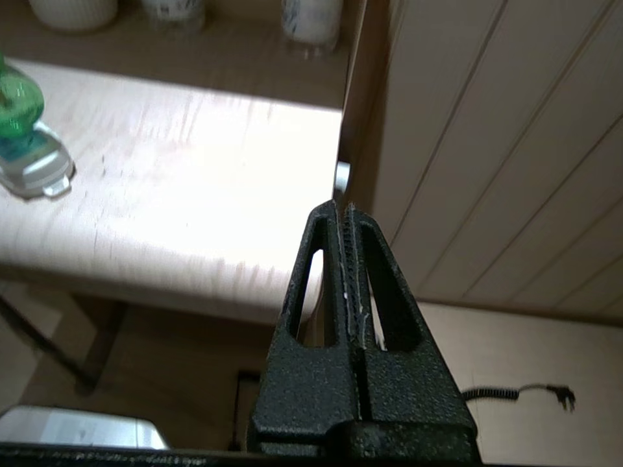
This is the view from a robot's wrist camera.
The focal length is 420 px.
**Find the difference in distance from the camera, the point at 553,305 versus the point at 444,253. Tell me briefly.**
Close to 6.4 inches.

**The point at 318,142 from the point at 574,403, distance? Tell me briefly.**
That's roughly 45.9 inches.

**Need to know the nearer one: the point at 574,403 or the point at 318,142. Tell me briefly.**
That would be the point at 318,142.

